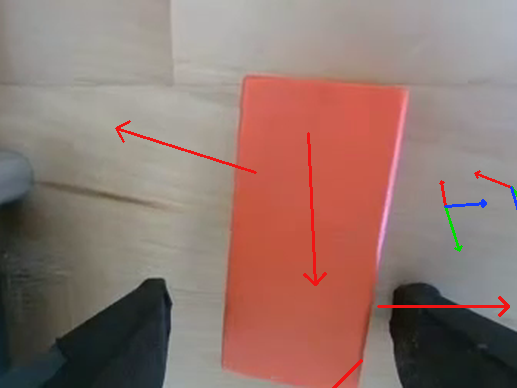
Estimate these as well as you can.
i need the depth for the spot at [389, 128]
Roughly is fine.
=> The scene depth at the spot at [389, 128] is 9 centimetres.
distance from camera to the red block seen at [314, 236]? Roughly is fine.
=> Along the camera's viewing axis, the red block seen at [314, 236] is 9 centimetres out.
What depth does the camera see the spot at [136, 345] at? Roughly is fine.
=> The depth of the spot at [136, 345] is 8 centimetres.
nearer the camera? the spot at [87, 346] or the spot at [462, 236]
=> The nearer to the camera, of the spot at [87, 346] and the spot at [462, 236], is the spot at [87, 346].
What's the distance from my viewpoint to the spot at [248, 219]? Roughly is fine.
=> The camera sees the spot at [248, 219] at a depth of 10 centimetres.
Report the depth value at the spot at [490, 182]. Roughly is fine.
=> In camera coordinates, the spot at [490, 182] has a depth of 10 centimetres.
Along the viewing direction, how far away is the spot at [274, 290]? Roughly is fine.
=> The spot at [274, 290] is at a depth of 10 centimetres.
